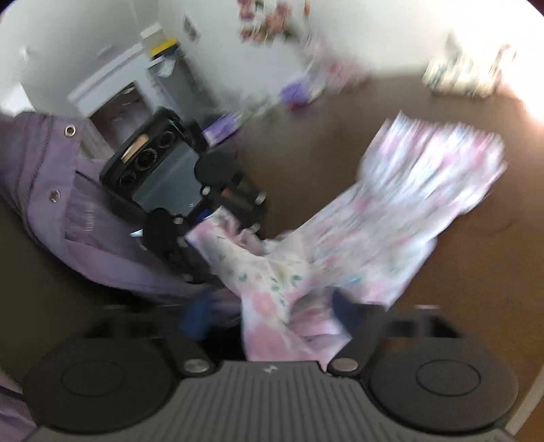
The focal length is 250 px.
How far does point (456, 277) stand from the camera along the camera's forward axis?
16.4 cm

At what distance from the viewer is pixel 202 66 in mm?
2487

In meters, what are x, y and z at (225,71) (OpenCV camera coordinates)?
(-0.472, -1.569, 2.082)

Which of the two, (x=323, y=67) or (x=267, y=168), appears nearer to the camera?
(x=267, y=168)

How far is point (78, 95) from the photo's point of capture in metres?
2.854

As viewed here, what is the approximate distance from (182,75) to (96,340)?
12.412 feet

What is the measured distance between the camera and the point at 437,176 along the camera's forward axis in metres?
0.215

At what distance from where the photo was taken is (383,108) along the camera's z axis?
0.477 meters

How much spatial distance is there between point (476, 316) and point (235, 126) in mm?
1063

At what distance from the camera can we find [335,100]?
2.292 feet

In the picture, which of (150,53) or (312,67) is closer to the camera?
(312,67)

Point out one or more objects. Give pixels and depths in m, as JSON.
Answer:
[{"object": "pink floral garment", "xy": [391, 210], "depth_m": 0.226}, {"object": "brown table", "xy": [305, 152], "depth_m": 0.480}]

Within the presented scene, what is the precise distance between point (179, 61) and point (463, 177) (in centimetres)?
376.5

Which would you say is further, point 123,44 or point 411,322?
point 123,44

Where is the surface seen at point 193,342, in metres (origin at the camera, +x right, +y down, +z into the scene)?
(-0.023, 0.032, 0.066)

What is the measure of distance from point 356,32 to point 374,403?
3.585 ft

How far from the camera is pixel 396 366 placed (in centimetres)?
5.3

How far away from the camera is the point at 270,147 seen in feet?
2.021
